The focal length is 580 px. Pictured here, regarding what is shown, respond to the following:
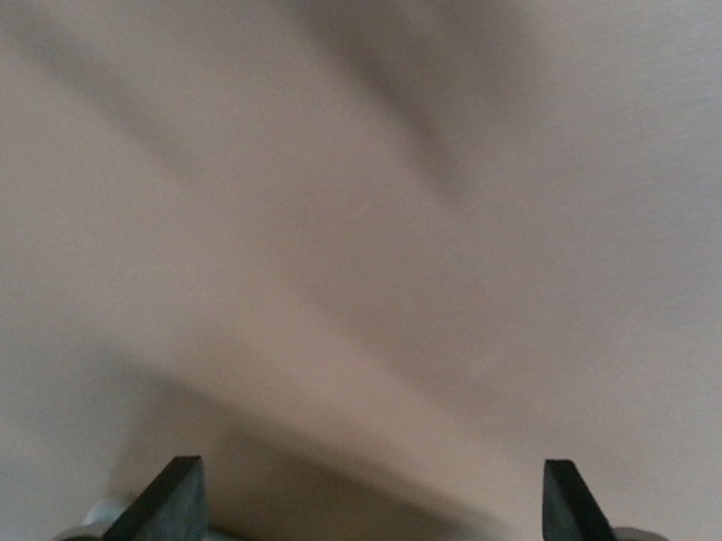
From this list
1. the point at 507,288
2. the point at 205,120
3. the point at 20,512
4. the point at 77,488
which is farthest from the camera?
the point at 20,512

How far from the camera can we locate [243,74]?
0.192m

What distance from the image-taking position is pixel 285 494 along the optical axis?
39.1 cm

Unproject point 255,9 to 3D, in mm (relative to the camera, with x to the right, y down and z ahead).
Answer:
(-31, -79, 177)

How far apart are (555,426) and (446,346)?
77mm

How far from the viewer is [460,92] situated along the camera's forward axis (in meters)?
0.179

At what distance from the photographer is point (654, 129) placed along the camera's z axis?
0.567 ft

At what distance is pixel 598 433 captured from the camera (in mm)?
281

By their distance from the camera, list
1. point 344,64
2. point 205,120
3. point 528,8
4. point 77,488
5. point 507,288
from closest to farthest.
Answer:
point 528,8 < point 344,64 < point 205,120 < point 507,288 < point 77,488

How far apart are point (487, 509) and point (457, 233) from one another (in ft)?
0.715

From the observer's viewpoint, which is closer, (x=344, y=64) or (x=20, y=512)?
(x=344, y=64)

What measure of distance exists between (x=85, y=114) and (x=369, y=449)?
0.224 m

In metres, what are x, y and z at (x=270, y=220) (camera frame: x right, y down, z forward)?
(-0.035, -0.020, 0.232)

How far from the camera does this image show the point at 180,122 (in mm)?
209

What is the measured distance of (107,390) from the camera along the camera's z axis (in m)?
0.344

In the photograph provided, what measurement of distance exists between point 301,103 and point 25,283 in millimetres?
183

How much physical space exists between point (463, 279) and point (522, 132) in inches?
2.70

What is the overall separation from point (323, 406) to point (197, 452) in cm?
11.3

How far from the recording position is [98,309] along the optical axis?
292 millimetres

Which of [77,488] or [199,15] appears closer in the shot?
[199,15]

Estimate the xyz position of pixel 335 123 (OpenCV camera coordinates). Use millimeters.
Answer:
(-8, -50, 197)

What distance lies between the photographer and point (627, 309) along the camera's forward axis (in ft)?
0.731

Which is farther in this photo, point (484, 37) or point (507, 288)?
point (507, 288)
